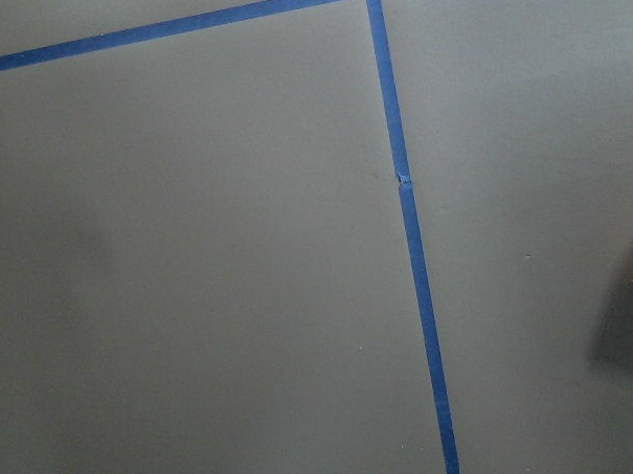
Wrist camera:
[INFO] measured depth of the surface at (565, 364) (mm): 353
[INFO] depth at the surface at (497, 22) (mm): 336
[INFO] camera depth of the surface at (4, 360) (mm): 365
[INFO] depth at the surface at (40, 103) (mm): 349
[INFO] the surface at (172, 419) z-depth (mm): 365
